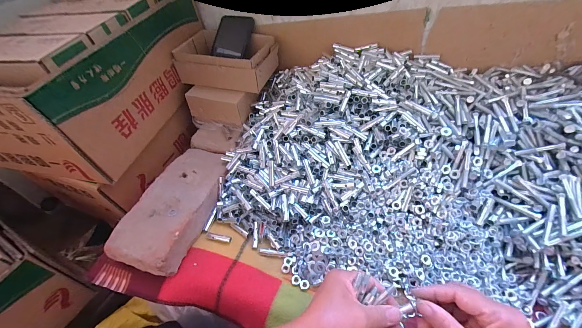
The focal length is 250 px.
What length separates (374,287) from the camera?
0.29m

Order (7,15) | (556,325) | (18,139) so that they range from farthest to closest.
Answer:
(7,15)
(18,139)
(556,325)

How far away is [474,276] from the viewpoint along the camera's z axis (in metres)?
0.33

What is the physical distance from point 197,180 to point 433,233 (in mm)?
393

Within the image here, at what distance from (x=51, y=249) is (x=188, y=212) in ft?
2.38

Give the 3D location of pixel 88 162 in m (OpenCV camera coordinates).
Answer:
(-0.301, -0.002, 0.376)

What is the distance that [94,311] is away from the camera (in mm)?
567

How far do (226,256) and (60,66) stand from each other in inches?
13.72

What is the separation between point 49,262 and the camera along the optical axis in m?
0.43

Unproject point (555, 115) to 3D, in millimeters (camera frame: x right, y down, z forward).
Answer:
(365, -67, 349)

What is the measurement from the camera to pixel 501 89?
414mm

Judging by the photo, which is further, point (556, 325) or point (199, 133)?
point (199, 133)

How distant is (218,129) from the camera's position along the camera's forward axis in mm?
542

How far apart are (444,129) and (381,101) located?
108 mm

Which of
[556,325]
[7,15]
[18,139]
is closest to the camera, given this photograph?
[556,325]

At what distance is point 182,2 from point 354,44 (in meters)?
0.37

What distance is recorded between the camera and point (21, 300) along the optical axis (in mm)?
397

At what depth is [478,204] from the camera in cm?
34.4

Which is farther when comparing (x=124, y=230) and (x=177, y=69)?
(x=177, y=69)

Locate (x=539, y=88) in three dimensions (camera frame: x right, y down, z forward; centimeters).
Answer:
(38.7, -11.8, 39.4)

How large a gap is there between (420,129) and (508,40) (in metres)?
0.22

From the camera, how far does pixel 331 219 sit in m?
0.40

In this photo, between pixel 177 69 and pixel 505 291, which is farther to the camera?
pixel 177 69
